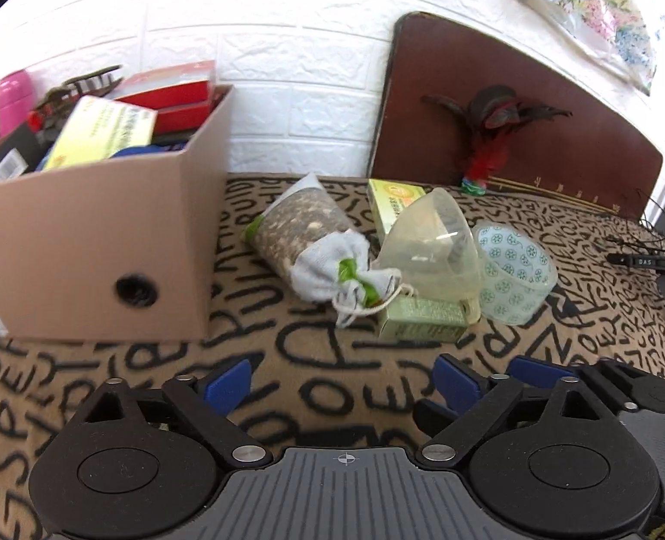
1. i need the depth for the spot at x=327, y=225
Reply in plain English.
From where the picture was taken, the spot at x=327, y=225 is about 21.9 centimeters away.
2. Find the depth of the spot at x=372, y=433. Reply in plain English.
Looking through the camera, the spot at x=372, y=433 is about 16.0 centimeters away.
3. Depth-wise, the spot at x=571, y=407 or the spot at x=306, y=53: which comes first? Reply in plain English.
Of the spot at x=571, y=407 and the spot at x=306, y=53, nearest the camera position is the spot at x=571, y=407.
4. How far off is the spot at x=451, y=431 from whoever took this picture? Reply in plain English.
Seen from the camera, the spot at x=451, y=431 lies at a depth of 6.6 centimeters.
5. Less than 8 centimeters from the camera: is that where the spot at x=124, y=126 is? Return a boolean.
False
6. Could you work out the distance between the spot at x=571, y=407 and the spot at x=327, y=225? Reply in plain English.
The distance from the spot at x=571, y=407 to the spot at x=327, y=225 is 18.1 centimeters.
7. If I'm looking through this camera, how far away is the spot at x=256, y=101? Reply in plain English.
Measured from the camera, the spot at x=256, y=101 is 37.3 centimeters away.
